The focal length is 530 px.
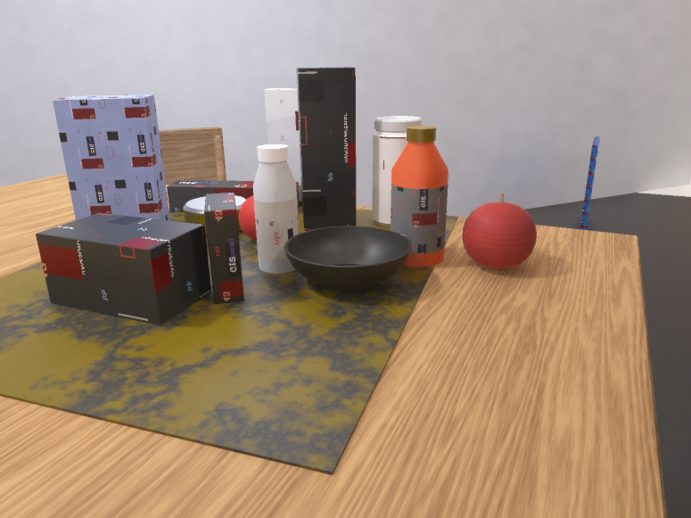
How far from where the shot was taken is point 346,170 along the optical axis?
0.669 m

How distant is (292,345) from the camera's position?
0.411m

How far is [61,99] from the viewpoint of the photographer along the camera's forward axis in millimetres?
584

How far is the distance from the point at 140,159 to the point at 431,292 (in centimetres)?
37.0

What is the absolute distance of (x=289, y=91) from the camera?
75.1 cm

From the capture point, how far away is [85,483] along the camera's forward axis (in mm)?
281

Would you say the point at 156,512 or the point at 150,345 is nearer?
the point at 156,512

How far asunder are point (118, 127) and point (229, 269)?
25.6 cm

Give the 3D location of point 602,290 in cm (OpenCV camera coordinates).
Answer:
(24.4, 3.0, 50.7)

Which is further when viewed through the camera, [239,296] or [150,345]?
[239,296]

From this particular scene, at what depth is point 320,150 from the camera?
65.6cm

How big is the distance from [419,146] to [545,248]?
206 millimetres

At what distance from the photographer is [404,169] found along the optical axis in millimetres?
538

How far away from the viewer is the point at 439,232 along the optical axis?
55.8 cm

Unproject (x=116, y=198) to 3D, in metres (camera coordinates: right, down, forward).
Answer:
(-0.271, -0.072, 0.628)

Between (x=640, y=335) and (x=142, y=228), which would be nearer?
(x=640, y=335)

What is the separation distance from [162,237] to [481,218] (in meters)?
0.304

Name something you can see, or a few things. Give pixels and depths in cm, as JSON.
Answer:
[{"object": "box", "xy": [112, 155], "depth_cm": 61.1}, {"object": "bottle", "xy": [275, 208], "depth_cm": 52.8}]
